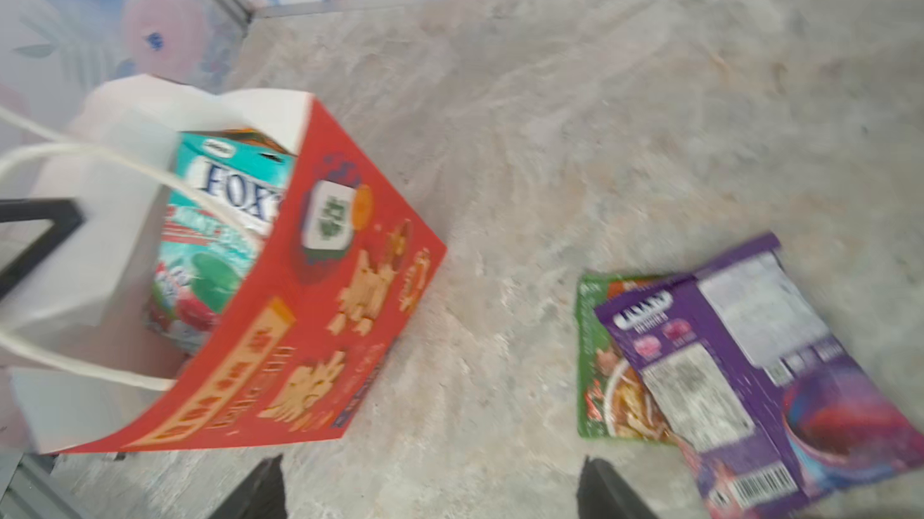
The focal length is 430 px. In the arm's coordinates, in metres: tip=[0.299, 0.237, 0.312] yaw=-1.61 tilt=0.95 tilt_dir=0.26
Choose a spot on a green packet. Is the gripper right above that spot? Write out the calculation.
Green packet: at (597, 360)
Where the gripper would land: (567, 453)
Offset right in the picture ≈ 0.033 m
Offset up in the picture ≈ 0.065 m
Picture right, in the arm's axes = (cos(yaw), sin(yaw)) = (cos(-1.61), sin(-1.61)) = (-0.039, -0.999)
Picture up, in the arm's axes = (-sin(yaw), cos(yaw)) = (0.999, -0.039)
Move = offset right * picture right + offset up * picture up = 0.033 * (-0.039, -0.999) + 0.065 * (0.999, -0.039) = (0.064, -0.036) m
Target = tip + move = (0.299, 0.237) + (0.064, -0.036) = (0.363, 0.201) m
Length of the move = sqrt(0.064^2 + (-0.036)^2) = 0.073 m
Lined up (within 0.02 m)? 0.073 >= 0.02, so no
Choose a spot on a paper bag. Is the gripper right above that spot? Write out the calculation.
Paper bag: at (318, 320)
Where the gripper would land: (567, 453)
Offset right in the picture ≈ -0.117 m
Offset up in the picture ≈ 0.071 m
Picture right, in the arm's axes = (cos(yaw), sin(yaw)) = (cos(-1.61), sin(-1.61)) = (-0.039, -0.999)
Picture up, in the arm's axes = (-sin(yaw), cos(yaw)) = (0.999, -0.039)
Move = offset right * picture right + offset up * picture up = -0.117 * (-0.039, -0.999) + 0.071 * (0.999, -0.039) = (0.075, 0.114) m
Target = tip + move = (0.299, 0.237) + (0.075, 0.114) = (0.374, 0.351) m
Length of the move = sqrt(0.075^2 + 0.114^2) = 0.136 m
Lined up (within 0.02 m)? 0.136 >= 0.02, so no
